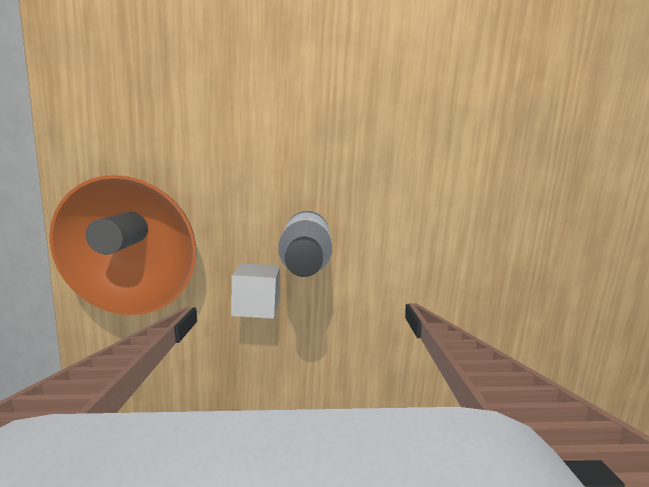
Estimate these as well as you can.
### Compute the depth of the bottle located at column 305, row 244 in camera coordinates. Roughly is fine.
272 millimeters

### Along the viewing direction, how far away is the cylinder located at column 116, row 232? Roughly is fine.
320 millimeters

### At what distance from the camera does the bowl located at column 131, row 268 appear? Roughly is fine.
380 millimeters

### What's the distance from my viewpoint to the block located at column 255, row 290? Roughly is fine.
348 millimeters

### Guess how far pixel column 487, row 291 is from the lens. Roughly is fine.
399 millimeters

